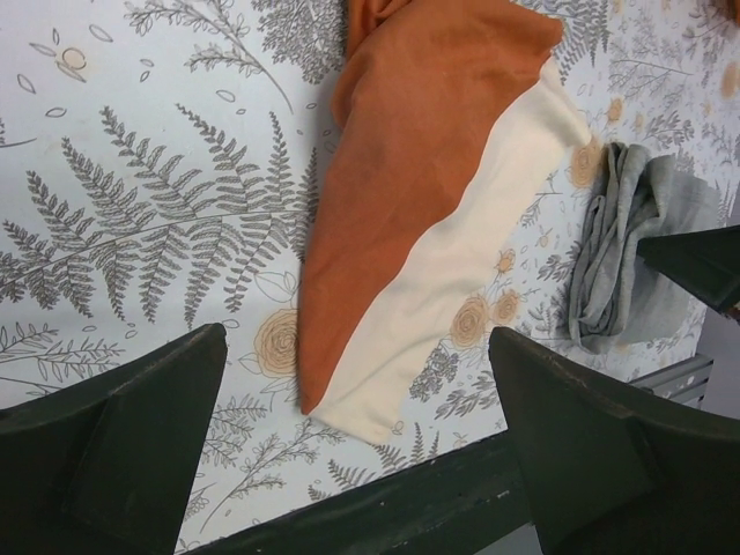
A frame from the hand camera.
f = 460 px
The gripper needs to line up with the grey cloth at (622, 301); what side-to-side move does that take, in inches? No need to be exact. 9 in right.
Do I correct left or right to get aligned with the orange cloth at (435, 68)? It's right for the orange cloth at (435, 68).
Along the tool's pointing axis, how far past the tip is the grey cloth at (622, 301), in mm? Something like 146 mm.
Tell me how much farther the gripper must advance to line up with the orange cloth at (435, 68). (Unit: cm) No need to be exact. About 16 cm.
